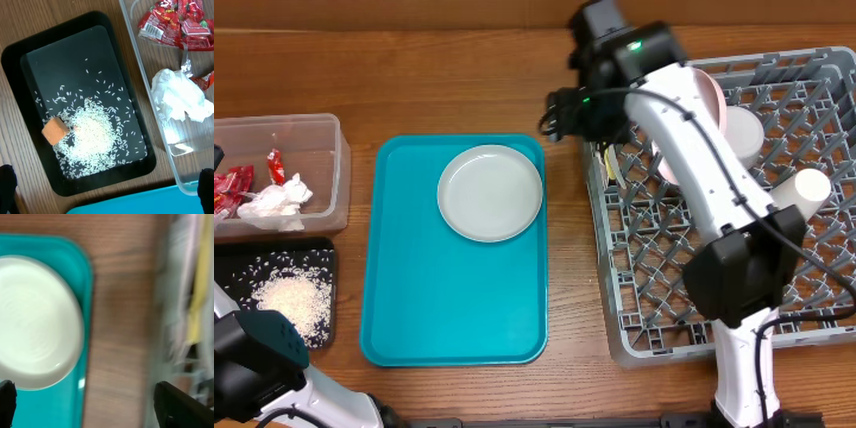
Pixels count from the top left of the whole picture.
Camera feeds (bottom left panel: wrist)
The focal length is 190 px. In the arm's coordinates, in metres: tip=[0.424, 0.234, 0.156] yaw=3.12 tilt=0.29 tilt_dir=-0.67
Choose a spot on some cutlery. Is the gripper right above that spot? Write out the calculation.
Cutlery: at (202, 279)
Where the gripper would land: (114, 317)
Error right in the picture ≈ 0.085 m
Error up in the picture ≈ 0.049 m
Picture right, in the arm's axes = (cos(yaw), sin(yaw)) = (cos(3.12), sin(3.12)) = (-1.000, 0.022)
Picture up, in the arm's axes = (-sin(yaw), cos(yaw)) = (-0.022, -1.000)
Move = error right · picture right + error up · picture up = 0.085 · (-1.000, 0.022) + 0.049 · (-0.022, -1.000) = (-0.086, -0.047) m
Goal = tip + move = (0.424, 0.234) + (-0.086, -0.047) = (0.338, 0.187) m
Distance to move = √((-0.086)² + (-0.047)²) = 0.098 m
Lined up (within 0.02 m)? 0.098 ≥ 0.02, so no
